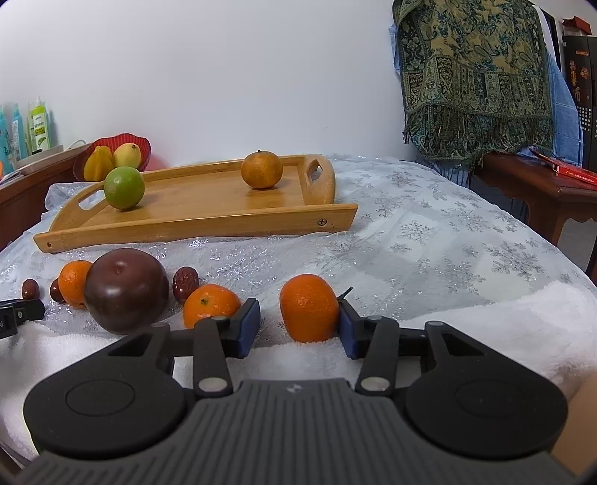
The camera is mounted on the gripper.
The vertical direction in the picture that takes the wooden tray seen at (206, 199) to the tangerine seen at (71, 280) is down.
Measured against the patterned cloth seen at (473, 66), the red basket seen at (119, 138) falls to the left in the image.
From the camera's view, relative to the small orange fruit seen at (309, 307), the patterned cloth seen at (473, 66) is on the right.
